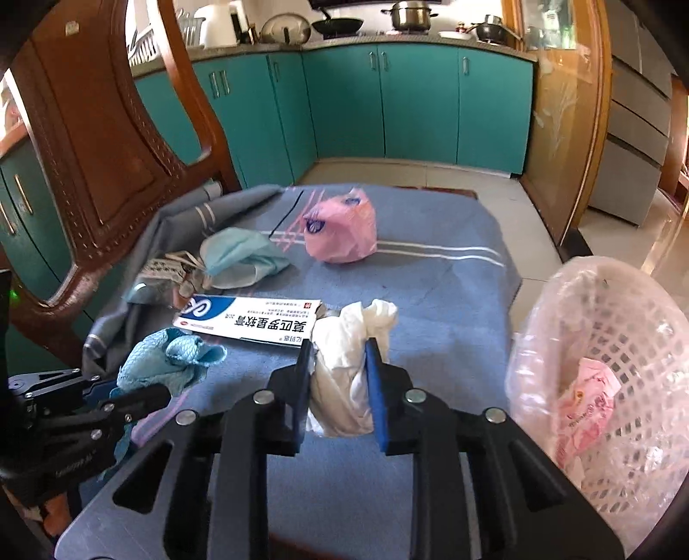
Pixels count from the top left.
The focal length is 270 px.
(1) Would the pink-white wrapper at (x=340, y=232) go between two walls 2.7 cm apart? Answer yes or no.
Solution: no
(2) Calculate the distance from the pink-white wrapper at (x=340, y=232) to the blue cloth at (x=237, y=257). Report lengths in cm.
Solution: about 9.7 cm
